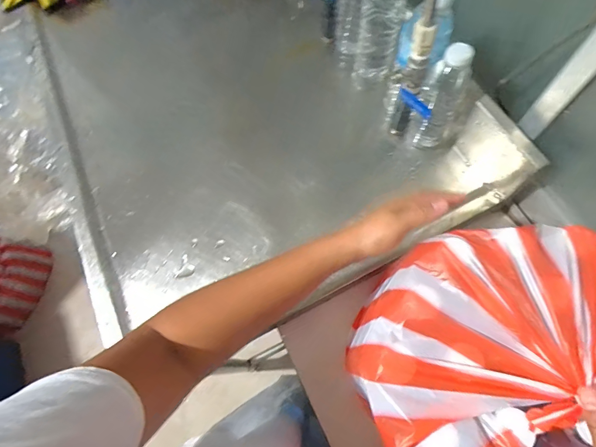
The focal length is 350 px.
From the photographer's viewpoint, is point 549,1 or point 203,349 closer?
point 203,349

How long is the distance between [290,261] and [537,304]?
0.230 m

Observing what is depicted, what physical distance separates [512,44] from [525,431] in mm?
508

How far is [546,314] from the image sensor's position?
29.9 cm

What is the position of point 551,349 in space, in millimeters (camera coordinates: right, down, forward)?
(216, 108, 288)

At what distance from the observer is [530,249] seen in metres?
0.325

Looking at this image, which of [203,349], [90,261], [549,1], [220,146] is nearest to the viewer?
[203,349]

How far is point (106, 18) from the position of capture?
79.9 cm

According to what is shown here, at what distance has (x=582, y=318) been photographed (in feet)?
0.976

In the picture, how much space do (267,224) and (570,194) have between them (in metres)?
0.567

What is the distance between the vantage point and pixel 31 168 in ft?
3.115

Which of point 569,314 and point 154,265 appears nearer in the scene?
point 569,314

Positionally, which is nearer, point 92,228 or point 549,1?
point 549,1

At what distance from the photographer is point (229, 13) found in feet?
3.710

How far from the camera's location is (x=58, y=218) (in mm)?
855

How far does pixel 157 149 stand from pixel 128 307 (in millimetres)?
269

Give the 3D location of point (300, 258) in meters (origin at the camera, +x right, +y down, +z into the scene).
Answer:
(0.004, 0.036, 0.356)

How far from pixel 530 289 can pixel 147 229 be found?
50.3 centimetres

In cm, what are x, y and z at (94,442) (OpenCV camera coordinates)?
(-11.7, 12.7, 20.8)

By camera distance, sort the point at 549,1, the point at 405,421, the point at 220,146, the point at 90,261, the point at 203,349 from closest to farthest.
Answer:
the point at 405,421, the point at 203,349, the point at 549,1, the point at 90,261, the point at 220,146

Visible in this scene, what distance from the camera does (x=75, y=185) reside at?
0.580 meters

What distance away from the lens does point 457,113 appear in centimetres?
53.4

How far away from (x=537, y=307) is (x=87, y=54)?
91.8 cm
